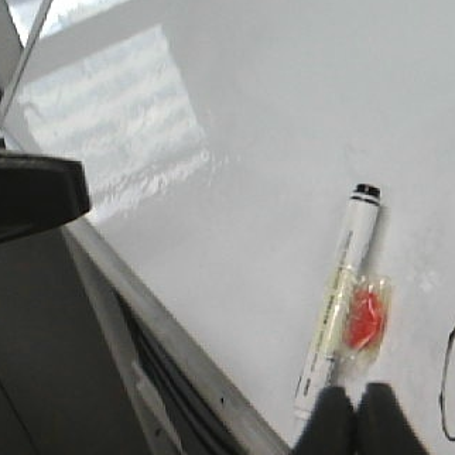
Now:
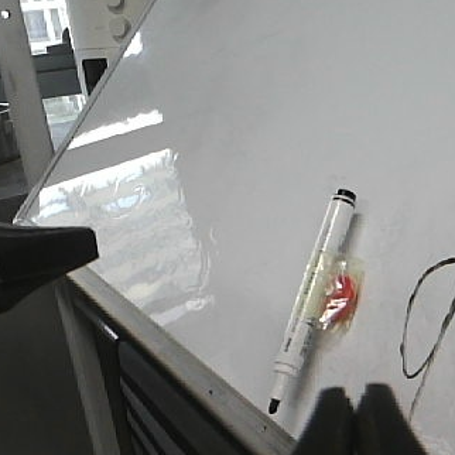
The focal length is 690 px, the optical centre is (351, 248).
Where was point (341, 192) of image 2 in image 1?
[362, 189]
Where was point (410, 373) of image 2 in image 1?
[452, 435]
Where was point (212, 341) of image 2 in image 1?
[220, 333]
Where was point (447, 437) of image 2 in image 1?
out of view
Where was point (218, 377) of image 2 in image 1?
[229, 379]
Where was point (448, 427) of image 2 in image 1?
out of view
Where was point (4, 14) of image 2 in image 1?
out of view
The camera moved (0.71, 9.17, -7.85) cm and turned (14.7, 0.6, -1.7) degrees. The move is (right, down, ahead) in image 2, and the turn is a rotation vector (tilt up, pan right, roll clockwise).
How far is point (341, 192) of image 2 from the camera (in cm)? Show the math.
Match in image 1: (362, 189)
Lens distortion: small
Without the rotation = (362, 189) rotated by (-14.7, -0.6, 1.7) degrees = (354, 368)
Shift in y = 368 - 192 = 176 px
Pixels from centre = 368 - 248 = 120 px
Depth = (focal length × move down - pixels from centre × move ahead) / shift = (690 × 9.17 - 120 × (-7.85)) / 176 = (6327.3 - (-942)) / 176 = 7269.3 / 176 = 41.3 cm
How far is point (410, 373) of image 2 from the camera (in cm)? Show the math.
Match in image 1: (452, 435)
Lens distortion: small
Without the rotation = (452, 435) rotated by (-14.7, -0.6, 1.7) degrees = (447, 647)
Shift in y = 647 - 373 = 274 px
Pixels from centre = 647 - 248 = 399 px
Depth = (focal length × move down - pixels from centre × move ahead) / shift = (690 × 9.17 - 399 × (-7.85)) / 274 = (6327.3 - (-3132.15)) / 274 = 9459.45 / 274 = 34.5 cm
